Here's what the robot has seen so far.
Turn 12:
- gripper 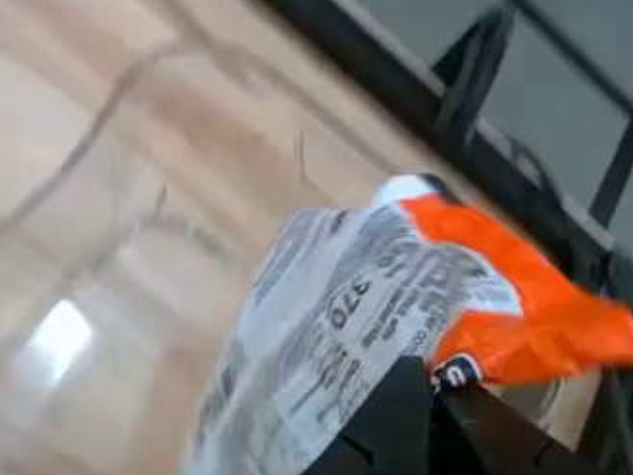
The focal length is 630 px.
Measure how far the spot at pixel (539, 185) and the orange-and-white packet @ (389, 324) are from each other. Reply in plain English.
Roughly 0.274 m in a straight line.

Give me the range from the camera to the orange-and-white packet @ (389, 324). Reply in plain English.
Depth: 0.119 m.

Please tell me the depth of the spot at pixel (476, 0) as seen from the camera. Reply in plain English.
It's roughly 1.800 m from the lens.

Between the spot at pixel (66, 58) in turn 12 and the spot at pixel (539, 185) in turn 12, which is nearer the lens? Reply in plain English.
The spot at pixel (66, 58) in turn 12 sits closer.

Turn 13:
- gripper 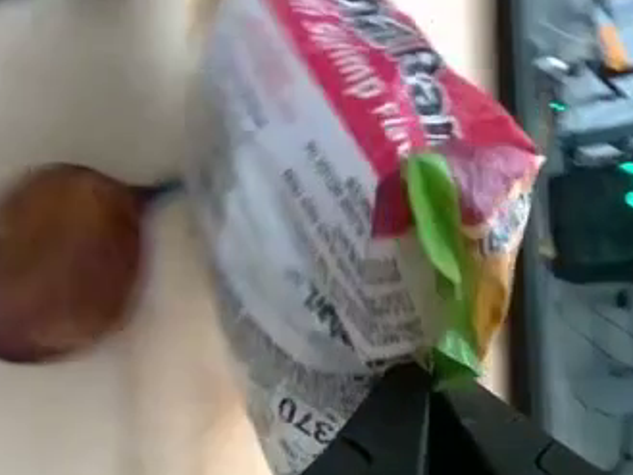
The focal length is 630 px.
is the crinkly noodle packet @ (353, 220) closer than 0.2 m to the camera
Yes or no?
yes

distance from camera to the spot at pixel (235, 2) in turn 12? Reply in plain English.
Approximately 0.345 m.

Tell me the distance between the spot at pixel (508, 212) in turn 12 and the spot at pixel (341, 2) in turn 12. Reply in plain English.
Close to 0.151 m.

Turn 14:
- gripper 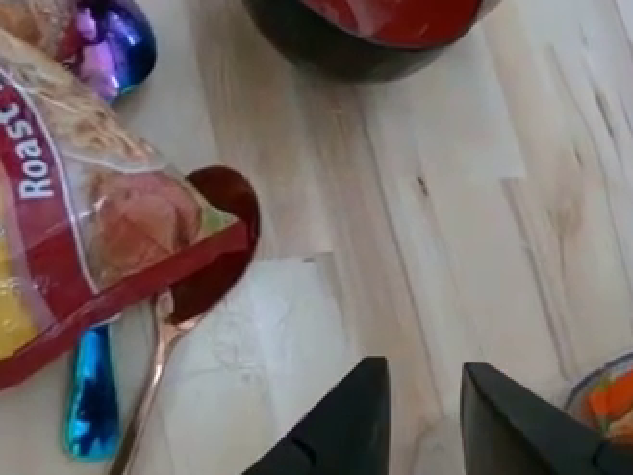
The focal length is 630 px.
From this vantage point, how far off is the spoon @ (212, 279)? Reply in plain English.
I'd say 0.250 m.

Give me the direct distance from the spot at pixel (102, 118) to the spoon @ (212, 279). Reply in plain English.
0.071 m or so.

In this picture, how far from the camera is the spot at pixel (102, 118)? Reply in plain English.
Depth: 0.220 m.

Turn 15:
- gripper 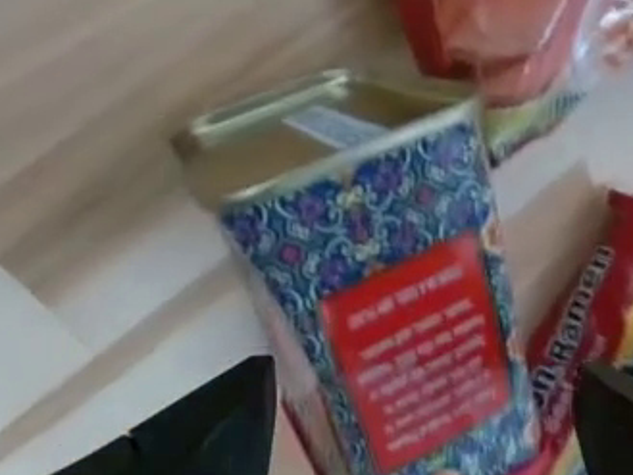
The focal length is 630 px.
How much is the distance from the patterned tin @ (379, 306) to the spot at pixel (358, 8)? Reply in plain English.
0.083 m

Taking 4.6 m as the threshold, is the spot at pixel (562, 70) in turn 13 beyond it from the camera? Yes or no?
no

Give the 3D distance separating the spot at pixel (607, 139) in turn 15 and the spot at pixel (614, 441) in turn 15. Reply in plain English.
Somewhere around 0.123 m.

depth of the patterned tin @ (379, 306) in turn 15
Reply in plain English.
It's about 0.097 m away.

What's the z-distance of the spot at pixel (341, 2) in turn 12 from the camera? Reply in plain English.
0.354 m, roughly.

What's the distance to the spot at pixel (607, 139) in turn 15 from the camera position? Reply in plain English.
0.183 m, roughly.

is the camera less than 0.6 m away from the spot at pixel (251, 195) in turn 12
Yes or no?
yes

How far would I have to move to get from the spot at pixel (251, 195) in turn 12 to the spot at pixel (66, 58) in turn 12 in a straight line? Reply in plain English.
Roughly 0.101 m in a straight line.

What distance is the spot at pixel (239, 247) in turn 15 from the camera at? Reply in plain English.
Looks like 0.093 m.

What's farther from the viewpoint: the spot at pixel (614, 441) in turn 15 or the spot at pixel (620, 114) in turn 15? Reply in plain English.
The spot at pixel (620, 114) in turn 15 sits farther back.

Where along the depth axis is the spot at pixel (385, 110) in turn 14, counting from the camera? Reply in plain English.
Somewhere near 0.327 m.

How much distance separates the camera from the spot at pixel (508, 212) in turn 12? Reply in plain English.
The spot at pixel (508, 212) in turn 12 sits about 0.359 m away.

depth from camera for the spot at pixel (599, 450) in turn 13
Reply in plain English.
3.063 m or so.

